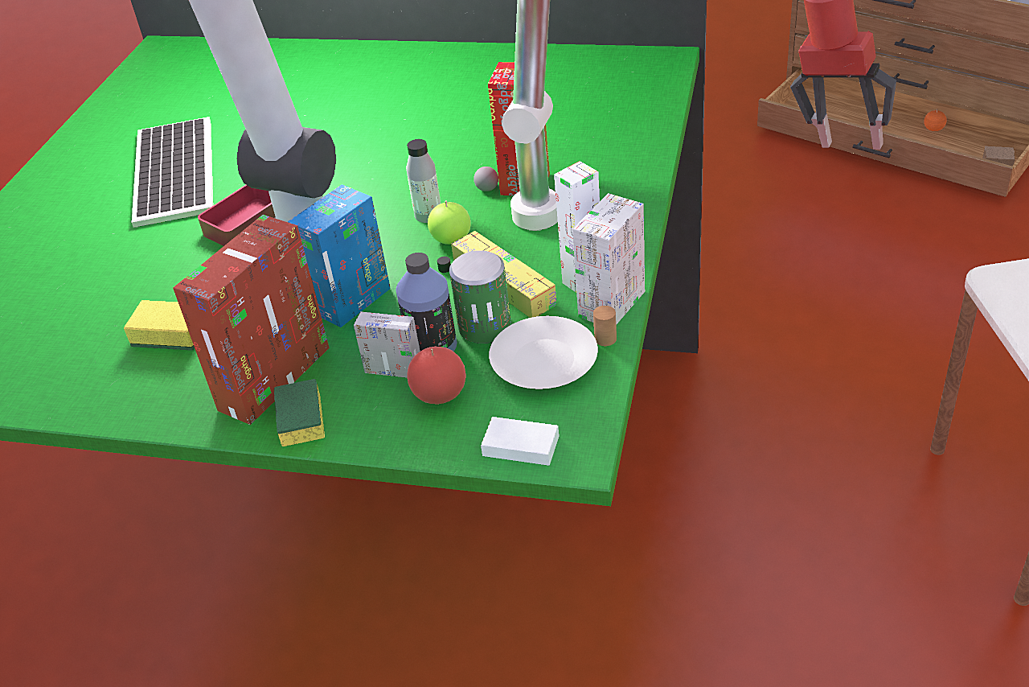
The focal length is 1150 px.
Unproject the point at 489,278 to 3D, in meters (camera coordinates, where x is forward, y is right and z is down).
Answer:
(1.507, -0.032, -0.085)

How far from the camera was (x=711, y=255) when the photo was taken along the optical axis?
9.632 feet

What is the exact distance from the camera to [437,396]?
1459 millimetres

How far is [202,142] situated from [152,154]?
89 millimetres

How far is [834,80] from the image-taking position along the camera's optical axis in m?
3.407

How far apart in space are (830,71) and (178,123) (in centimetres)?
118.9

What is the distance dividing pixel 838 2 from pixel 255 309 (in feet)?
2.628

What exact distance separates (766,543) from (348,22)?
131.6cm

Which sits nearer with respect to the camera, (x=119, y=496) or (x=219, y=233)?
(x=219, y=233)

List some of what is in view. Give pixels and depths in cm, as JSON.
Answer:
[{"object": "cap", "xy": [444, 264], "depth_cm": 169.3}, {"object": "box", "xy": [609, 257], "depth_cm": 149.4}]

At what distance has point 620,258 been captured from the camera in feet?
4.995

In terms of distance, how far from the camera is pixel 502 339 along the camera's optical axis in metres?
1.556

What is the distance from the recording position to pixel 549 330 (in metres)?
1.570

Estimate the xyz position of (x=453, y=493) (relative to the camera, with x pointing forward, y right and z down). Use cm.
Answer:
(240.8, -12.9, 31.4)

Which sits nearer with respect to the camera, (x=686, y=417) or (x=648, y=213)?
(x=648, y=213)

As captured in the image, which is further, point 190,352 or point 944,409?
point 944,409

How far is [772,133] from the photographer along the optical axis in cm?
334.2

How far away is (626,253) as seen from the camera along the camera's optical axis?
1535 mm
